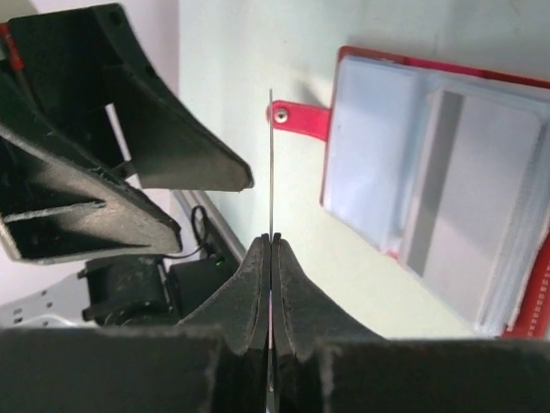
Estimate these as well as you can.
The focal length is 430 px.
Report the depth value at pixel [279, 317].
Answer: 8 cm
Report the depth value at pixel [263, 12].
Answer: 35 cm
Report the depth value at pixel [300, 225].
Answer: 34 cm
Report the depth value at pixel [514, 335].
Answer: 17 cm
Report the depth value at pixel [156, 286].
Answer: 43 cm
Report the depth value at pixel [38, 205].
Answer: 19 cm
